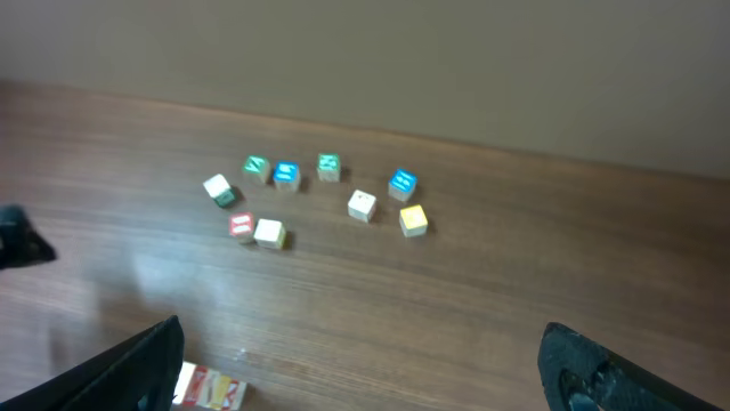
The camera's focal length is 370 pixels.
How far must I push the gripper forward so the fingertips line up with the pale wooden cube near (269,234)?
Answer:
365 mm
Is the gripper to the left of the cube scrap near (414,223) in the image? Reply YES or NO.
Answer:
YES
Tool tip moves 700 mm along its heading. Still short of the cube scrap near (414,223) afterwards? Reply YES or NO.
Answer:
NO
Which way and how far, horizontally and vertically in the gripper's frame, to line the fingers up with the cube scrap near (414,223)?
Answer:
69 mm to the right / 159 mm down
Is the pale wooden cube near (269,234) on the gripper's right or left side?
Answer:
left
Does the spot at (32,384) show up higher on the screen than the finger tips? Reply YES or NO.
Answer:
NO
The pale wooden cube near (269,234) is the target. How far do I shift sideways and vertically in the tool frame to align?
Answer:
126 mm to the left / 173 mm down
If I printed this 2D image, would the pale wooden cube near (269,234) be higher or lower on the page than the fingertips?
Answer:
higher
